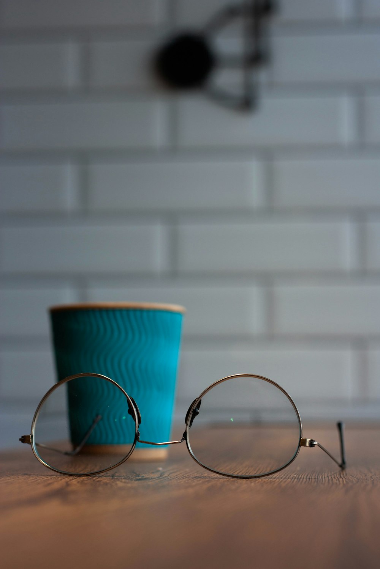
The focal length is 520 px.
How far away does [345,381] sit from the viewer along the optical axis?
1041 mm

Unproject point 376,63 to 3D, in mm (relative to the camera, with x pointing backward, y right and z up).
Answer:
(-1099, 392, 466)

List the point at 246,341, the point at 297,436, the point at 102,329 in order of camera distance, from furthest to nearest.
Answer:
the point at 246,341
the point at 102,329
the point at 297,436

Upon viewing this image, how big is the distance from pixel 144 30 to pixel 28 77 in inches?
10.6

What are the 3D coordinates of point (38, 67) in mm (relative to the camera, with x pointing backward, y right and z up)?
(-1131, -327, 471)

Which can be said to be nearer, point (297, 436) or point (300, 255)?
point (297, 436)

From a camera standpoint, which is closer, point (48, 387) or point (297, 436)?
point (297, 436)

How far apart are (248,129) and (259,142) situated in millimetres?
37

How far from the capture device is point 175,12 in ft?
3.67

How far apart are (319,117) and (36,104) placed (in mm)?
605

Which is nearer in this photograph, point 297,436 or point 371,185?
point 297,436

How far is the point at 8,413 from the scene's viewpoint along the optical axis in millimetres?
1074

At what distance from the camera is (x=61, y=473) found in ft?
1.10

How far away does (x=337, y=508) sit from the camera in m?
0.24

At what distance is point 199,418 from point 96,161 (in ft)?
2.70

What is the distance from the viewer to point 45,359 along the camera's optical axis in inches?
42.4

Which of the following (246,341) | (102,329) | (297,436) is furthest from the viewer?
(246,341)

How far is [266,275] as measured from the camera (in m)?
1.07

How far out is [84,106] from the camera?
44.1 inches

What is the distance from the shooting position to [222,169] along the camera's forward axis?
1.09m

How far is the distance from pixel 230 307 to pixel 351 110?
19.1 inches

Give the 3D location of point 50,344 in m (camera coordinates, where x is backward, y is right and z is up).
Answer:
(-1.08, -0.29, -0.12)

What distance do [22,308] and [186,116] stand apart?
1.75 ft
